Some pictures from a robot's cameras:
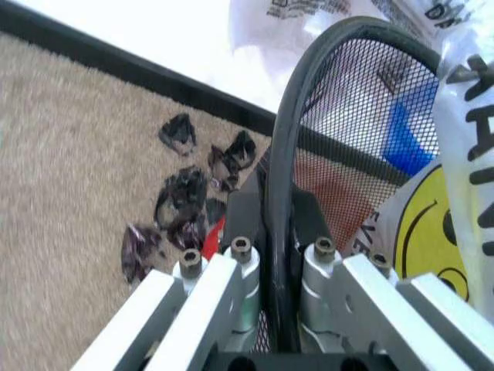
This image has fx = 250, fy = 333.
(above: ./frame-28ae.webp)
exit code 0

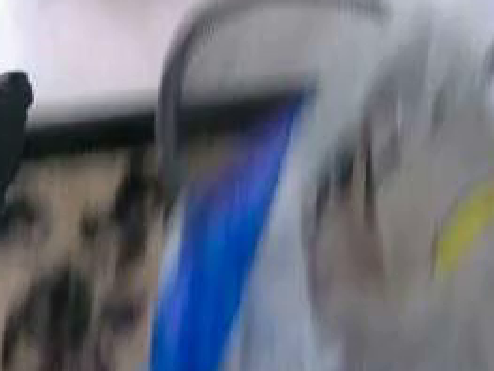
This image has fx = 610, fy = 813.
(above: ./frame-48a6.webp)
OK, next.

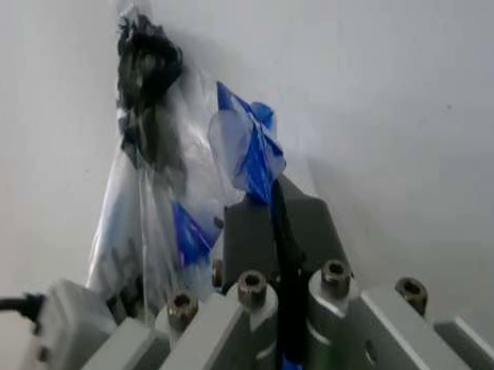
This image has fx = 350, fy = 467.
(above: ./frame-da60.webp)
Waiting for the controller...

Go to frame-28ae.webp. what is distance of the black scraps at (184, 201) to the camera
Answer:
The black scraps at (184, 201) are at a depth of 40.7 centimetres.
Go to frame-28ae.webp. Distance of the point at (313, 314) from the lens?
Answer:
In camera coordinates, the point at (313, 314) has a depth of 9.1 centimetres.
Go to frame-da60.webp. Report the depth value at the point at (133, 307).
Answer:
The depth at the point at (133, 307) is 34.4 centimetres.
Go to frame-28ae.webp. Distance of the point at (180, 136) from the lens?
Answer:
The point at (180, 136) appears at a camera distance of 43.7 centimetres.
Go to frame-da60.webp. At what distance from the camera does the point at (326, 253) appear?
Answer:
Along the camera's viewing axis, the point at (326, 253) is 10.0 centimetres out.
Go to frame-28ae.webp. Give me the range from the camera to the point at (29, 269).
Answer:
The point at (29, 269) has a depth from the camera of 30.7 centimetres.
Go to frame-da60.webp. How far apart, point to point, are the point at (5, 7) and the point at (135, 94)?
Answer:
The vector from the point at (5, 7) to the point at (135, 94) has a length of 21.9 centimetres.
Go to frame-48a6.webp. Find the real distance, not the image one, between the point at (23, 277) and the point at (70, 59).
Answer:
Straight-line distance, the point at (23, 277) to the point at (70, 59): 15.1 centimetres.
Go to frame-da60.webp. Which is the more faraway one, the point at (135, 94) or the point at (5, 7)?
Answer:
Seen from the camera, of the point at (135, 94) and the point at (5, 7) the further one is the point at (5, 7).
